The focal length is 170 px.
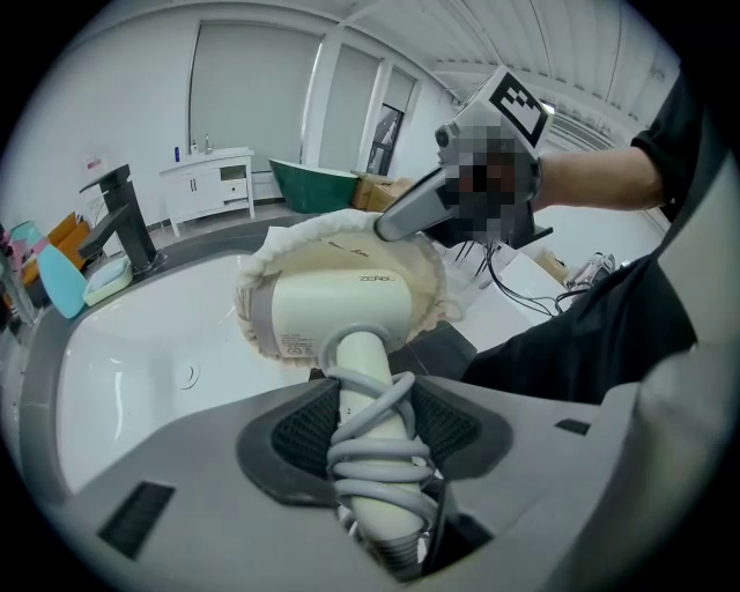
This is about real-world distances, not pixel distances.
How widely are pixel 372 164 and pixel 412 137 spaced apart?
3.096 feet

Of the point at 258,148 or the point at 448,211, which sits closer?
the point at 448,211

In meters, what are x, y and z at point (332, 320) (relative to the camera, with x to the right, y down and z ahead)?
(-0.024, 0.017, 0.109)

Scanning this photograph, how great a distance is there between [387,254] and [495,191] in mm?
112

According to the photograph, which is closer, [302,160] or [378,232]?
[378,232]

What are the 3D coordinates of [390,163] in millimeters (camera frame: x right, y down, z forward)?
(404, -2636, 3014)

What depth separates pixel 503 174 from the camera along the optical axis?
0.344 feet

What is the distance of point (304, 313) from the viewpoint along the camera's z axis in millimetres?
108

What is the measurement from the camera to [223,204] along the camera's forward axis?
1.441m

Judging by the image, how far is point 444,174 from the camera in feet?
0.385

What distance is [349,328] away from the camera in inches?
4.29

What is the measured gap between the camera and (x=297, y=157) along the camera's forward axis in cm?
205.4

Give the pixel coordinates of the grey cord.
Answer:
[372,444]

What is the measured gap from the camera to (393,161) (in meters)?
2.946

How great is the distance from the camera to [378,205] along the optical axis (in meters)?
2.327

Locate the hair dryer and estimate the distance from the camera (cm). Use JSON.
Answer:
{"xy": [334, 305], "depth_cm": 10.9}

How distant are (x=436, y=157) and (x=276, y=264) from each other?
463.1cm

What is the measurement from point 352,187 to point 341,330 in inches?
104.86

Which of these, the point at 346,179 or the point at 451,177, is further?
the point at 346,179
